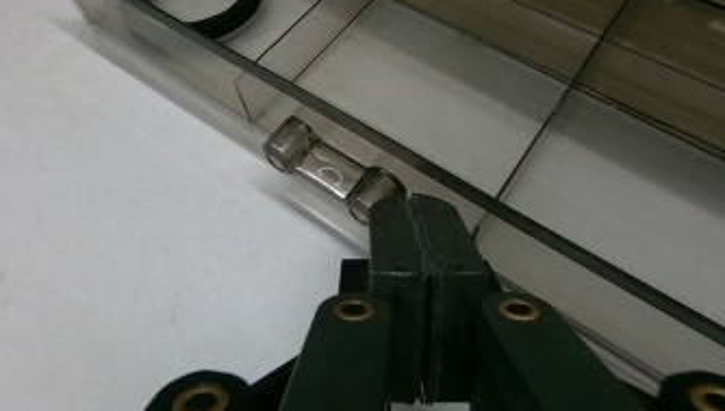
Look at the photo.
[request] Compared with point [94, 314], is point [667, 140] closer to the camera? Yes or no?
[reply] no
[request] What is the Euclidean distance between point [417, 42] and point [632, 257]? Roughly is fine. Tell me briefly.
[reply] Estimated: 4 inches.
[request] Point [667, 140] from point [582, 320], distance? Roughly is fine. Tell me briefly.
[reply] They're about 3 inches apart.
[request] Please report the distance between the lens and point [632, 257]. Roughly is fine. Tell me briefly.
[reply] Maybe 5 inches.
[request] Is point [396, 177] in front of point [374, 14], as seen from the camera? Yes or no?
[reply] yes
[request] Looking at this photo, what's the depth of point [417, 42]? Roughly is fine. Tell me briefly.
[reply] The depth is 6 inches.
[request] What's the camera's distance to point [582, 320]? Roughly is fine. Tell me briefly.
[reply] It's about 4 inches away.
